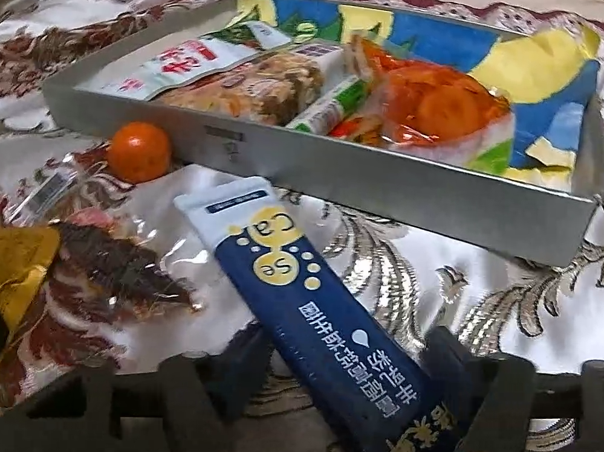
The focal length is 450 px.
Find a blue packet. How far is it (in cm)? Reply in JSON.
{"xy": [364, 382], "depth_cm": 13.8}
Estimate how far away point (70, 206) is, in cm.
19.9
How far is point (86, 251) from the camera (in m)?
0.180
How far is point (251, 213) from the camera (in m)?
0.186
